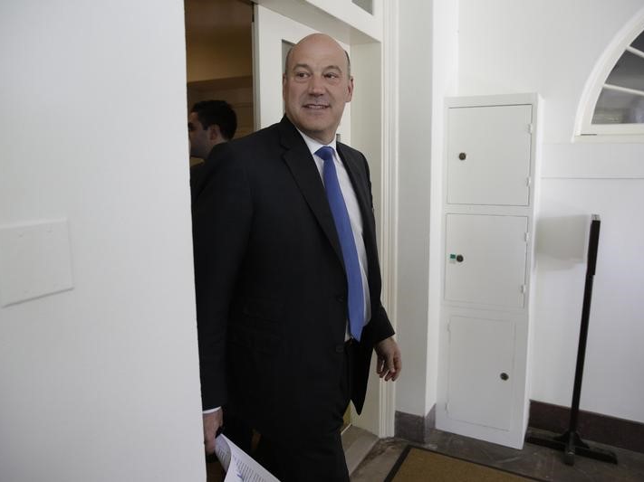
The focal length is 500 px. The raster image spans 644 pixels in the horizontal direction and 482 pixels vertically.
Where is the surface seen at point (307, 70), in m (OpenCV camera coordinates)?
(-0.05, -0.56, 1.61)

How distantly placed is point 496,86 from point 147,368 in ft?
8.75

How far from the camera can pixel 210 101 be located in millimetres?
2516

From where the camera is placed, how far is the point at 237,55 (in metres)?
4.04

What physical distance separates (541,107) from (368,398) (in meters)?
1.90

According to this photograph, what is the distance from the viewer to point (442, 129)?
2.76 metres

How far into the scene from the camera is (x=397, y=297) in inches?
111

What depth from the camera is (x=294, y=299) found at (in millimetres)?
1455

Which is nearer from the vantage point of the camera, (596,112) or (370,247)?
(370,247)

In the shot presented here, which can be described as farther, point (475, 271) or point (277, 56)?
point (475, 271)

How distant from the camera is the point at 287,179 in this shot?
1486mm

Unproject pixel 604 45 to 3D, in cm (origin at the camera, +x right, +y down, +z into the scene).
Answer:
(154, -107, 268)

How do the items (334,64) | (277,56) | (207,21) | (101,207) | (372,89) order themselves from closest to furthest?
(101,207) → (334,64) → (277,56) → (372,89) → (207,21)

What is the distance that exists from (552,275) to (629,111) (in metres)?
1.02

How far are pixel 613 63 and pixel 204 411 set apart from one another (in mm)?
2813

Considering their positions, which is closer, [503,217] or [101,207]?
[101,207]

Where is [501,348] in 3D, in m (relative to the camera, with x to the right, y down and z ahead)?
(1.01, 0.61, 2.78)

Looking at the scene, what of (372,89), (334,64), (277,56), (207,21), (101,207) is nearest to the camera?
(101,207)

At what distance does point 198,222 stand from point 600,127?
2503 millimetres

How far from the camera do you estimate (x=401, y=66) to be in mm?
2633

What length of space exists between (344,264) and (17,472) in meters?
0.98

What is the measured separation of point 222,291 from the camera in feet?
4.46

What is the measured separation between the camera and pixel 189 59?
4192 mm
